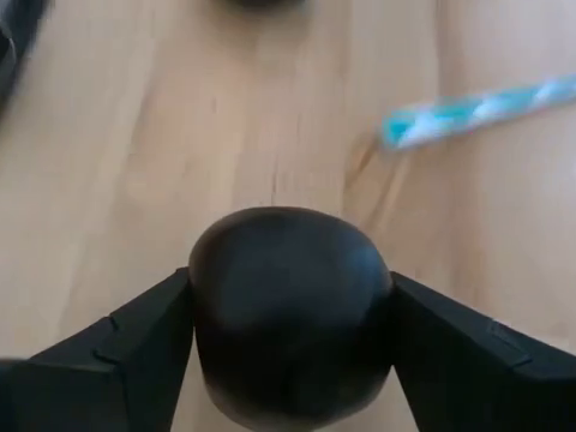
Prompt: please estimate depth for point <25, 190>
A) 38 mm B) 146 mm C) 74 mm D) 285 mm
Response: B

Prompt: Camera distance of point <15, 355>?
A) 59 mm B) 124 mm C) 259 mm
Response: B

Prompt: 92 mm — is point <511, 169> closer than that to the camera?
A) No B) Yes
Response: A

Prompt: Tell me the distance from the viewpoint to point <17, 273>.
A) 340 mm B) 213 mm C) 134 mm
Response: C

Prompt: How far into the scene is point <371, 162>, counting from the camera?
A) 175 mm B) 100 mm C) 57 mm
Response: A

